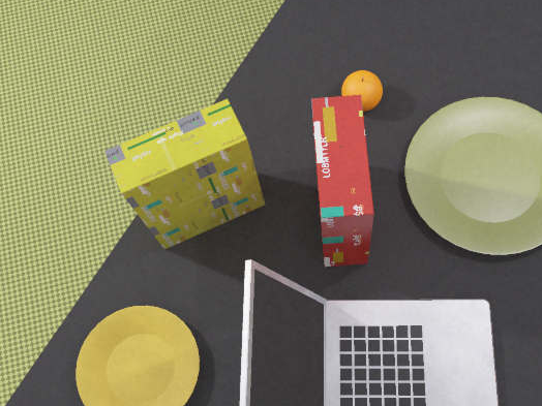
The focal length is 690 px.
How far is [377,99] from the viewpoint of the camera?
1.027 m

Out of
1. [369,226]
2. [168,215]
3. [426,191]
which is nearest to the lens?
[369,226]

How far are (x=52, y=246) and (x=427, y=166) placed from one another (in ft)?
4.444

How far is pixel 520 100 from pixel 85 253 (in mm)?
1370

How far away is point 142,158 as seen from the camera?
32.56 inches

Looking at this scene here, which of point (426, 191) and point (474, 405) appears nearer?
point (474, 405)

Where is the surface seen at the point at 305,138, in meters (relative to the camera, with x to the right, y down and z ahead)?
(0.053, -0.098, 1.054)

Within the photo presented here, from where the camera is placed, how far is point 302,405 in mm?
833

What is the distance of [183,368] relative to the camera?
93.1 cm

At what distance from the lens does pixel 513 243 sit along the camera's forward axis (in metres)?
0.947

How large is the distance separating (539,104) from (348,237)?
409mm

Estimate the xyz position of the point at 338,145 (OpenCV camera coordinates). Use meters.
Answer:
(0.081, -0.069, 0.824)

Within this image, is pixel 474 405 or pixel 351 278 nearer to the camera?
pixel 474 405

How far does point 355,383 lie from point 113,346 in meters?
0.335

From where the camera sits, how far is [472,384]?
0.885 metres

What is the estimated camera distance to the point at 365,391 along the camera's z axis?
0.895 meters

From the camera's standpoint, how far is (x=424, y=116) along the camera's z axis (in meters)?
1.050
